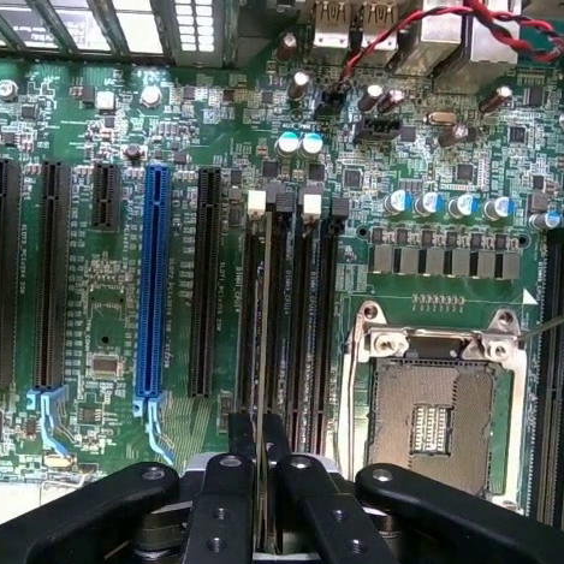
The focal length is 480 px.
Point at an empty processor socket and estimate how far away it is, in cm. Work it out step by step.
Position in the image: (435, 409)
Edge pixels: (375, 418), (487, 429)
Size in the image = sqrt((487 - 375)**2 + (429 - 418)**2) = 113 px
Physical size ~ 4.7 cm
Depth = focal length * physical size / size in the image = 480 * 4.7 / 113 = 20.0 cm
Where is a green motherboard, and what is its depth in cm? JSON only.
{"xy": [99, 348], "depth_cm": 19.4}
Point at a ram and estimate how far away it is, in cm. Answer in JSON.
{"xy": [262, 361], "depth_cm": 18.6}
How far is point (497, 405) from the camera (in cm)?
19.5
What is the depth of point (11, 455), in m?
0.20
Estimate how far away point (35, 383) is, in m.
0.18
